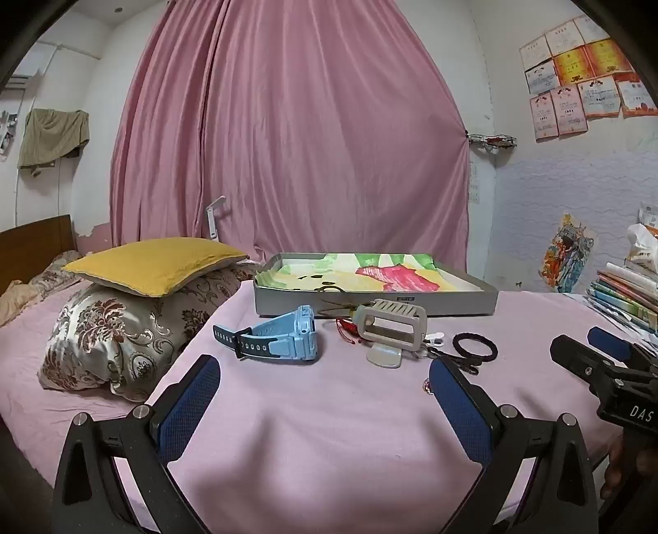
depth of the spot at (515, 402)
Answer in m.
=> 0.153 m
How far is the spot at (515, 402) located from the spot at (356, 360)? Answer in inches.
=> 6.1 in
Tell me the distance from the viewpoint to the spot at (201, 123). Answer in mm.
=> 1161 mm
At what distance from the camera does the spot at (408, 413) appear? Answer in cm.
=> 15.7 cm
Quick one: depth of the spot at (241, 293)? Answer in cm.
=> 36.6 cm
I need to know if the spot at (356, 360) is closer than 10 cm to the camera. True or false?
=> false
